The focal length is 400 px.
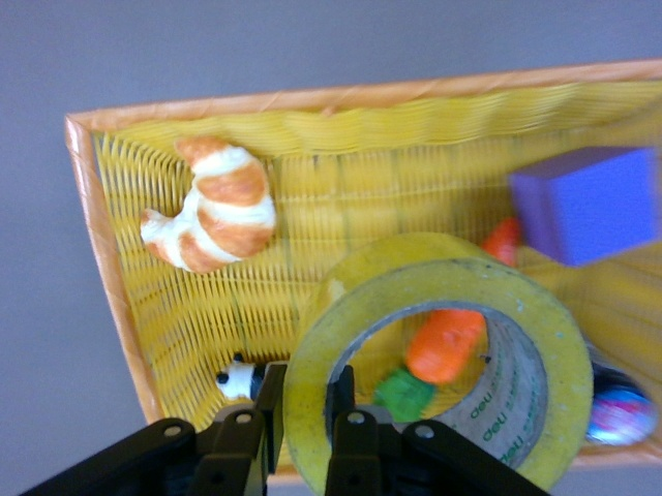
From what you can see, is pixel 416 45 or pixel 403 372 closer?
pixel 416 45

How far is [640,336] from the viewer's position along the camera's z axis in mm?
299

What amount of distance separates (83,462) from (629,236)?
0.30m

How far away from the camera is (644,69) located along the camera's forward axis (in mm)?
231

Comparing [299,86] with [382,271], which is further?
[299,86]

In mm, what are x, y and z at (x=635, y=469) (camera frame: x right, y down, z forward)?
(292, 211, 387)

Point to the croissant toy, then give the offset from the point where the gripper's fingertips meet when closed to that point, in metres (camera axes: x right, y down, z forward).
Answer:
(211, 214), offset (-0.072, -0.088, 0.104)

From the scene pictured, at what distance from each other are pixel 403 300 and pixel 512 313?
37mm

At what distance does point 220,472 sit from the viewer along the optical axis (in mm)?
87

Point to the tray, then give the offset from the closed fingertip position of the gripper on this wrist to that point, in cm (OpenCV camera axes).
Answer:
[103, 238], offset (-14.2, -7.2, 9.9)

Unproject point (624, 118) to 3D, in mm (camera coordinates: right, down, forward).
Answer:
(200, -93, 274)

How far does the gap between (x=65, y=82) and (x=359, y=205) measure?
23.7 centimetres

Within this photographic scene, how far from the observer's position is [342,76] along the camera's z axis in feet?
0.96

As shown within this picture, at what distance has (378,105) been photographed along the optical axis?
0.24 metres

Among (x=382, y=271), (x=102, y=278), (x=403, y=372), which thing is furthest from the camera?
(x=403, y=372)

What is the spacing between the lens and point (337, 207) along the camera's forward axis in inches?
12.38

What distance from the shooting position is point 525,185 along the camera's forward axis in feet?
0.92

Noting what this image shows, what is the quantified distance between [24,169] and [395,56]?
299mm

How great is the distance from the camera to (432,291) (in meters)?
0.13
